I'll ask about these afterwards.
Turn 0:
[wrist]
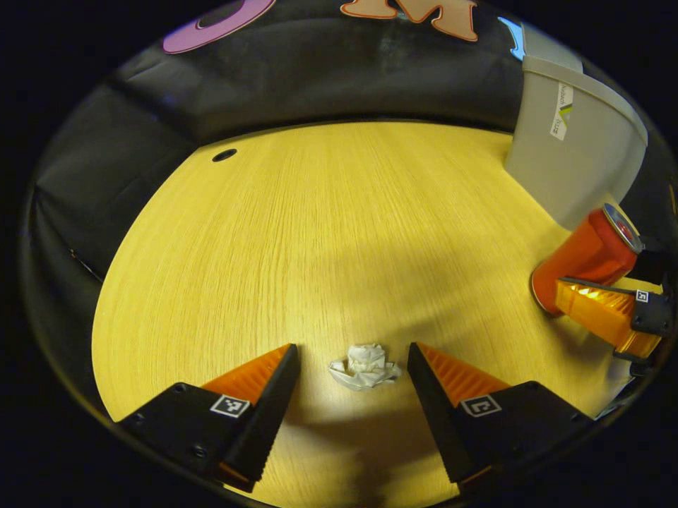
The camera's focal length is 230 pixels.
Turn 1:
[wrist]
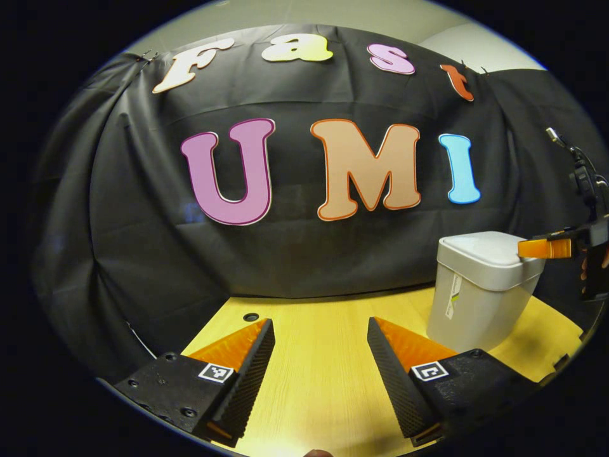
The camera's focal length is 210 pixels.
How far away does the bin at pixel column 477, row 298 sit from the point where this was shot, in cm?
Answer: 21.8
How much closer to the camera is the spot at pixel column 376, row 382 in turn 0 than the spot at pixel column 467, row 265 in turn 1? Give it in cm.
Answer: 12.9
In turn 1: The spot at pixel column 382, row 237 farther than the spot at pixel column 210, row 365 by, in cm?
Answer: 47.1
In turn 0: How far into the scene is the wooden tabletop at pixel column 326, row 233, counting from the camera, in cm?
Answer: 20.7
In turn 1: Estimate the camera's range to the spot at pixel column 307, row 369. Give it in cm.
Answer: 32.8
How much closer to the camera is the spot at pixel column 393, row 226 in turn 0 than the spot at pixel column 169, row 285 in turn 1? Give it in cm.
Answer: 32.3
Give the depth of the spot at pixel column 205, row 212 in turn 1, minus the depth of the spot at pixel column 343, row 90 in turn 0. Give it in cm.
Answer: 18.8
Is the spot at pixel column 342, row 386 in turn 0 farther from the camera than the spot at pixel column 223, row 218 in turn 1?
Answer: No.
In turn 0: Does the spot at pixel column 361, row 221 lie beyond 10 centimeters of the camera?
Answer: Yes.
